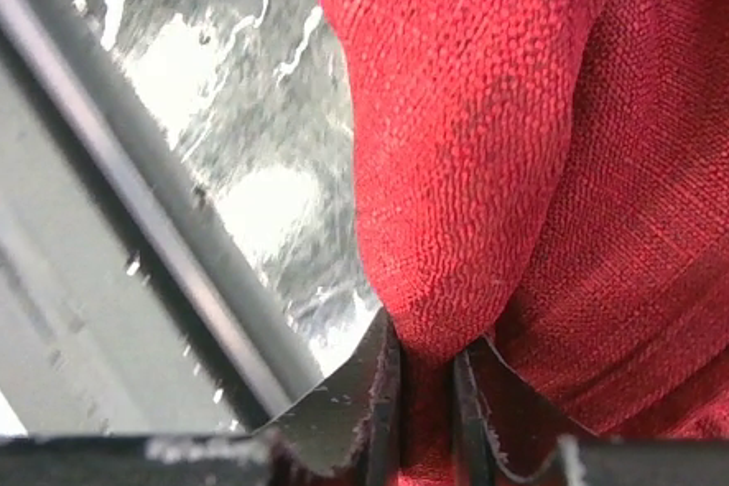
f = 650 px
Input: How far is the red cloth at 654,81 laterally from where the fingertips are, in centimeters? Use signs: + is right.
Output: 4.0
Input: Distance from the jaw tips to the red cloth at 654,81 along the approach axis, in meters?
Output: 0.012
